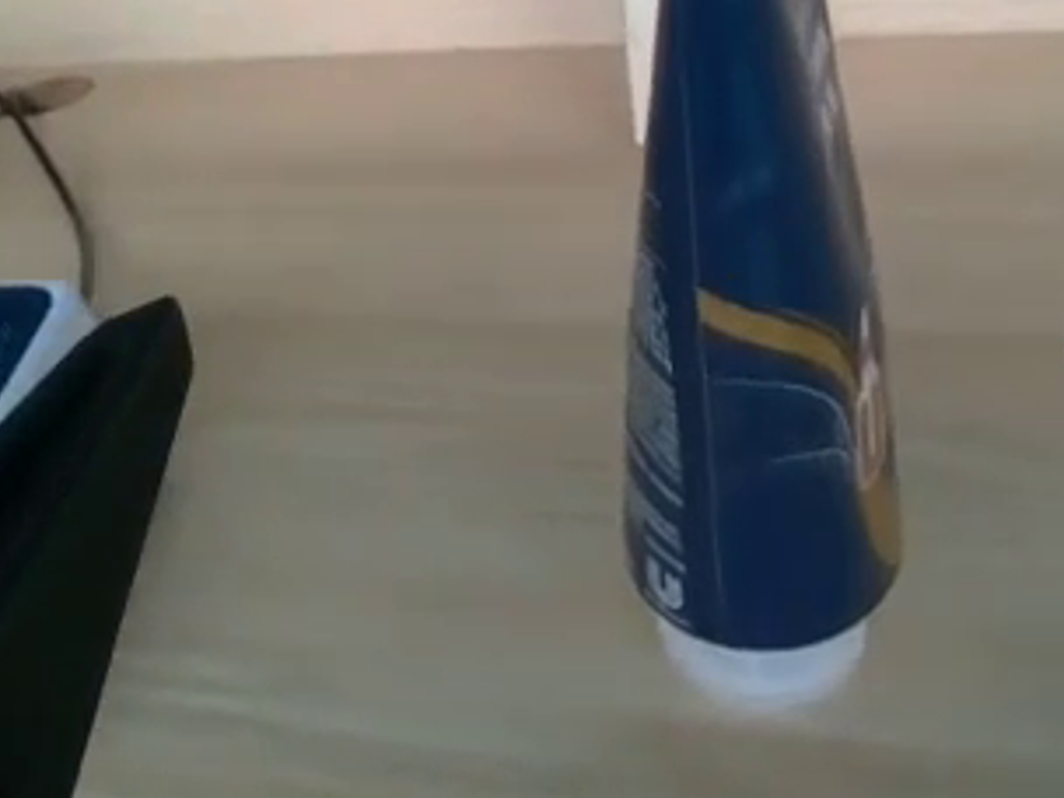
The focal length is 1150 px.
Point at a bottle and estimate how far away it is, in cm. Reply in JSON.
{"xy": [757, 505], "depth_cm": 19.0}
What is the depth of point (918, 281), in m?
0.352
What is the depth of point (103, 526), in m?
0.095
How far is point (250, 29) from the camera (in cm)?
57.4
